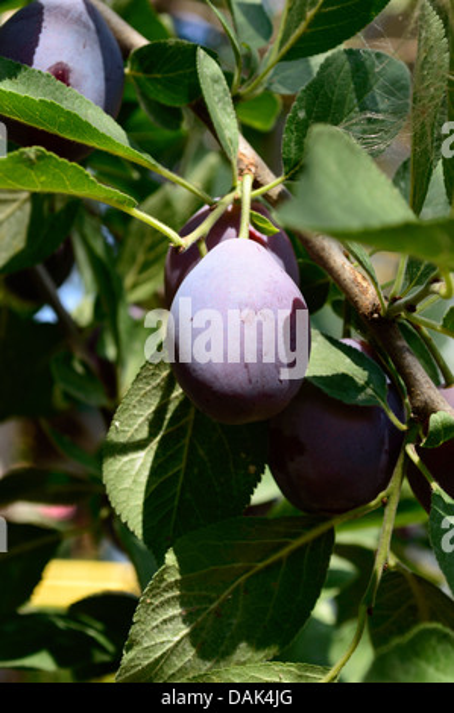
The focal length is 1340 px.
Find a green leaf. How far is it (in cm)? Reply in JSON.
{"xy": [227, 598], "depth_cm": 37.8}
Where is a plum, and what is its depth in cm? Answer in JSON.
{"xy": [239, 334], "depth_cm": 33.7}
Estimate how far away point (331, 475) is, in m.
0.38
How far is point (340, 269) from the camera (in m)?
0.38
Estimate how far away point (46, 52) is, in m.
0.38
